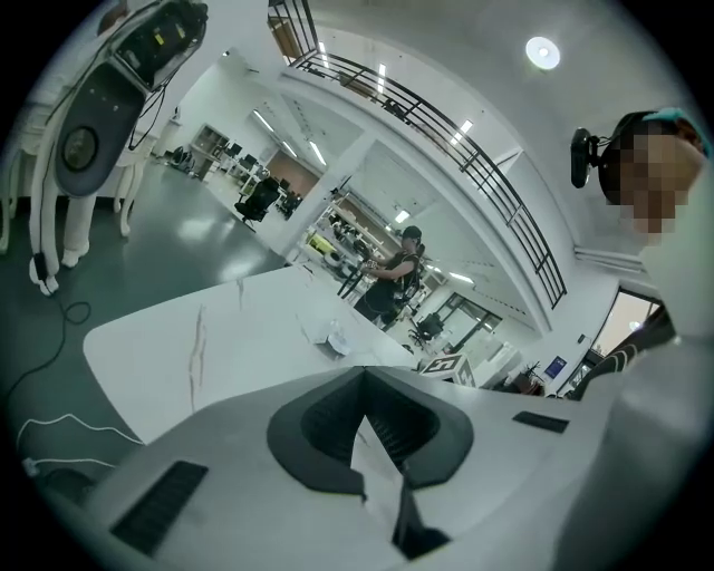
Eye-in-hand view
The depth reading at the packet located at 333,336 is 38 centimetres.
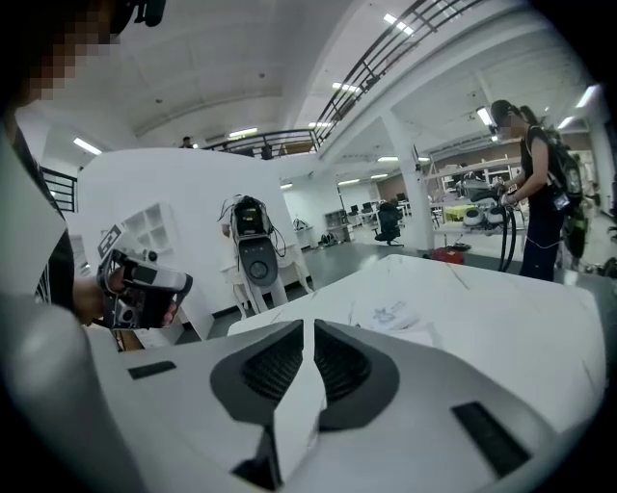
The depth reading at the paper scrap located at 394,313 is 24 centimetres.
